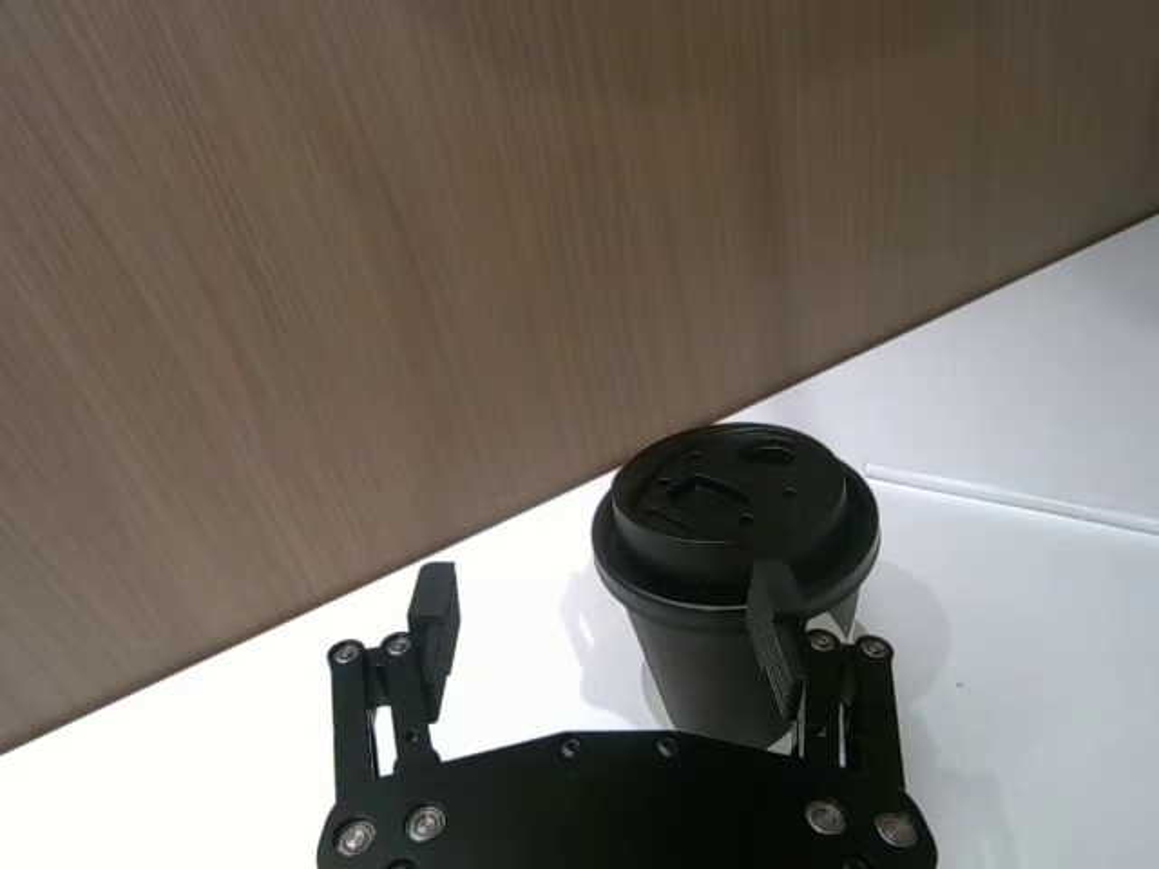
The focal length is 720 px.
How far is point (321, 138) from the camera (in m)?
0.308
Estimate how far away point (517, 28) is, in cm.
32.5
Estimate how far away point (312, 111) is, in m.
0.302
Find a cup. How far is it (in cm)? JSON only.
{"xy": [734, 589], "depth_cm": 19.5}
